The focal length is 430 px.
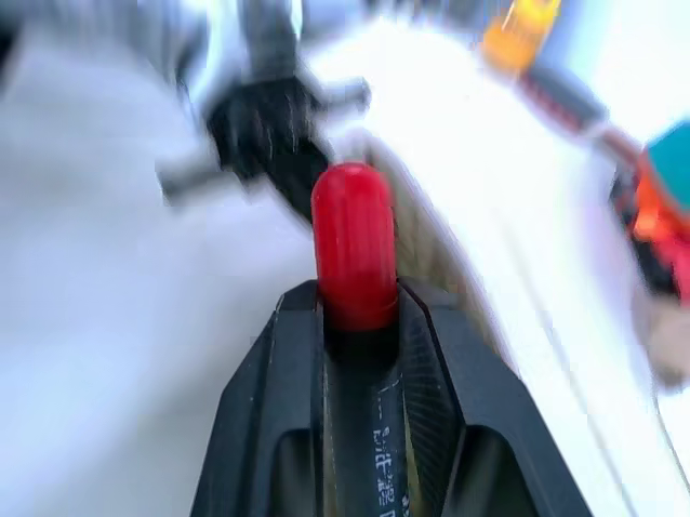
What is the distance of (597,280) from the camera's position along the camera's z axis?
0.389 m

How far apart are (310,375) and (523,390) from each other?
32mm

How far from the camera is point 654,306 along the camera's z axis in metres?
0.395

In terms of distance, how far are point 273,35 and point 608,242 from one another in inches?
15.36

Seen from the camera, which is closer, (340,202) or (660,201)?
(340,202)

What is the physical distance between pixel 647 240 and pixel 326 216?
48.2 centimetres

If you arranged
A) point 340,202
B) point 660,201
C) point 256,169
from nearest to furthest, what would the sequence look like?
point 340,202, point 256,169, point 660,201

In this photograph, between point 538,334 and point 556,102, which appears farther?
point 556,102

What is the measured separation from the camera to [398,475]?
0.102m

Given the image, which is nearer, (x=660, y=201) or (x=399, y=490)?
(x=399, y=490)

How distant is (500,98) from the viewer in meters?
0.566

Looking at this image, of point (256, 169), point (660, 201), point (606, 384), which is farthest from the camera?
point (660, 201)

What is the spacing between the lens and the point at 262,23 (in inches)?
8.16

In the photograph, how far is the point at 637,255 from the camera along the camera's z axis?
1.449ft

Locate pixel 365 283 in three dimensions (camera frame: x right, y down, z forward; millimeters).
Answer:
(4, 5, 91)

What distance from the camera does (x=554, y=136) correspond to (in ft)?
1.803

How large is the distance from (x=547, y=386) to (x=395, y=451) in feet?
0.771

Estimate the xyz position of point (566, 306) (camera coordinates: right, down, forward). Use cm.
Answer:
(18.2, 4.0, 35.2)

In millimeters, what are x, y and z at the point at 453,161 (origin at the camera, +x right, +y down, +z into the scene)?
(108, -97, 429)

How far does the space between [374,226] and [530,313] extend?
0.929 feet

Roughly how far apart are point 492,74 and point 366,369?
0.622 metres

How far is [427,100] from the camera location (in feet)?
1.616

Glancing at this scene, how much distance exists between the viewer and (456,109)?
504mm
